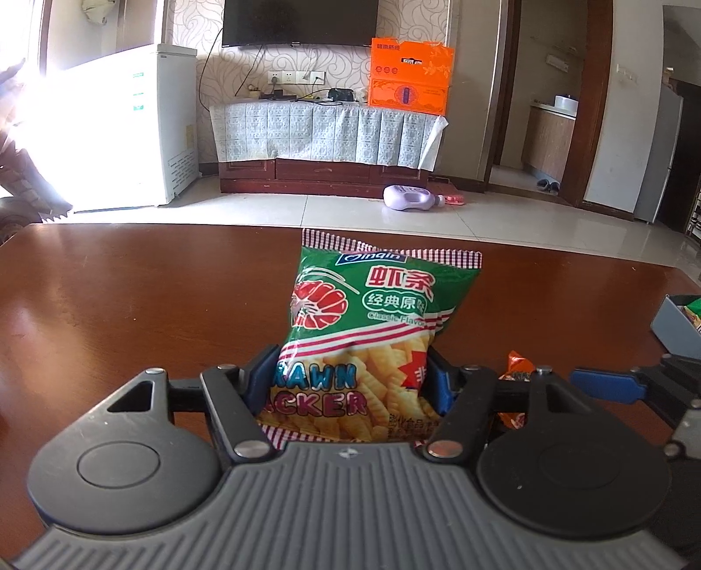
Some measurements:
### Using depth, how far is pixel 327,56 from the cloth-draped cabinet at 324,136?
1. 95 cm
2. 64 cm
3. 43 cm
2

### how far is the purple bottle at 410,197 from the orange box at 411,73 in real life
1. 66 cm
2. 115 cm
1

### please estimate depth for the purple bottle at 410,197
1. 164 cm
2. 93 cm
1

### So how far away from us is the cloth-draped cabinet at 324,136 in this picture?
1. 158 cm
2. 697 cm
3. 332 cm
1

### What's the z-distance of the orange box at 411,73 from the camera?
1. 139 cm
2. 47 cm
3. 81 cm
1

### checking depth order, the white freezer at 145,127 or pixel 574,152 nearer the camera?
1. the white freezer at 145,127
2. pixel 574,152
1

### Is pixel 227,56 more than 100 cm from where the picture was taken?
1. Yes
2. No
1

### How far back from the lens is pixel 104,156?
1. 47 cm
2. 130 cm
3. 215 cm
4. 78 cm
2

